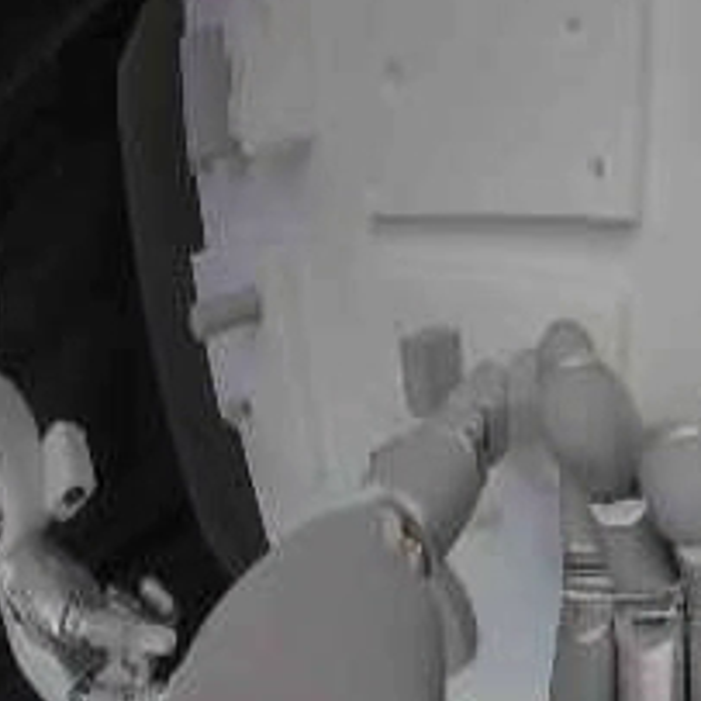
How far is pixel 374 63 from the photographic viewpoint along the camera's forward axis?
176 mm

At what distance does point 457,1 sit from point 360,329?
11.0 cm

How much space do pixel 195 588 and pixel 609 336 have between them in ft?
4.317

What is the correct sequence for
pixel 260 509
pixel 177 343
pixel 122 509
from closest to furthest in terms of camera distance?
pixel 260 509, pixel 177 343, pixel 122 509

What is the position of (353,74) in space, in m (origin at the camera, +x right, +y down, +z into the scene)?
(-0.004, -0.089, 0.188)

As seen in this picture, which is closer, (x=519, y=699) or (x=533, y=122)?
(x=533, y=122)

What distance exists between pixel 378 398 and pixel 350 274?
0.047 meters

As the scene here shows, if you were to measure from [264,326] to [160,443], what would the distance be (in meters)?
1.219

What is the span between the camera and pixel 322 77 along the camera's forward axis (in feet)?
0.683

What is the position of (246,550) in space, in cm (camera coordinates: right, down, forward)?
(-12.8, 17.5, 53.5)

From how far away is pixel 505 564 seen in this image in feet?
0.563

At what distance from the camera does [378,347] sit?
0.198m

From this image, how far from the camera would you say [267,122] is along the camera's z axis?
0.218m

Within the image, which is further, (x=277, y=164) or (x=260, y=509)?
(x=260, y=509)

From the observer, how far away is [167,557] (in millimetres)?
1340

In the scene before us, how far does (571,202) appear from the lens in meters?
0.117

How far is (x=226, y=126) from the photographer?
0.261 metres

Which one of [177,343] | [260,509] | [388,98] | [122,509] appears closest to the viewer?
[388,98]

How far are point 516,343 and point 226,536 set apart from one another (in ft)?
1.791

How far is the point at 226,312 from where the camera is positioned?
25.9 centimetres

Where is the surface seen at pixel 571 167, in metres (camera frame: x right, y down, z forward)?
(0.056, -0.042, 0.116)

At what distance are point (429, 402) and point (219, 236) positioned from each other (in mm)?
234
